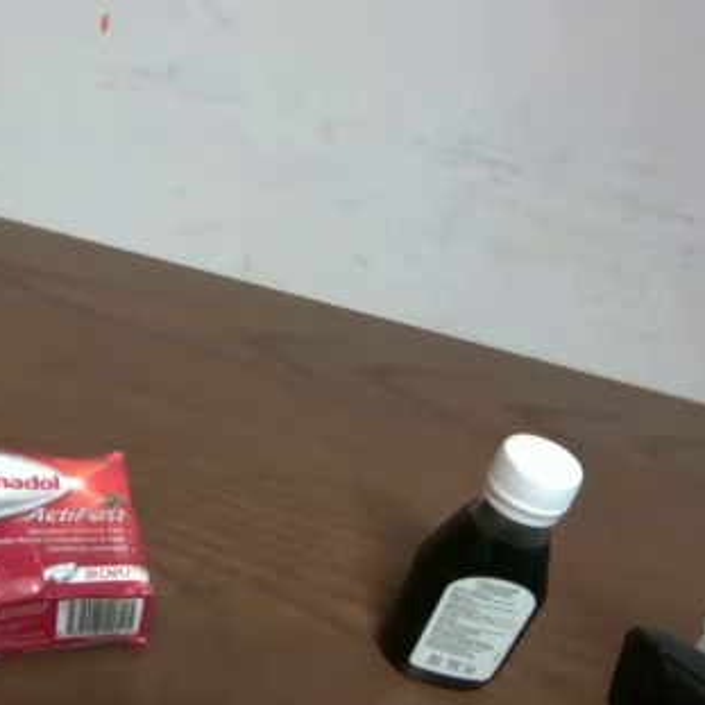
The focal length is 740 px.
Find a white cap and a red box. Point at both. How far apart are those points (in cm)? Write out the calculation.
White cap: pixel (536, 474), depth ≈ 25.5 cm
Red box: pixel (55, 590), depth ≈ 26.5 cm
Gap in the image plane ≈ 17.4 cm
Depth gap = 26.5 − 25.5 = 1.0 cm
Distance = √(gap in the image plane² + depth gap²) = √(17.4² + 1.0²) = 17.4 cm
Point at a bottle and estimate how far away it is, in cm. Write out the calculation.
Pixel: (474, 590)
Edges: (433, 535), (545, 591)
Size in pixels = √((545 − 433)² + (591 − 535)²) = 125 px
Physical size ≈ 4.5 cm
Distance from the camera = focal length × physical size ÷ size in pixels = 740 × 4.5 ÷ 125 = 26.6 cm
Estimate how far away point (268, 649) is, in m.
0.31
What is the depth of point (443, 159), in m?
0.54
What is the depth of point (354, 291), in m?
0.61
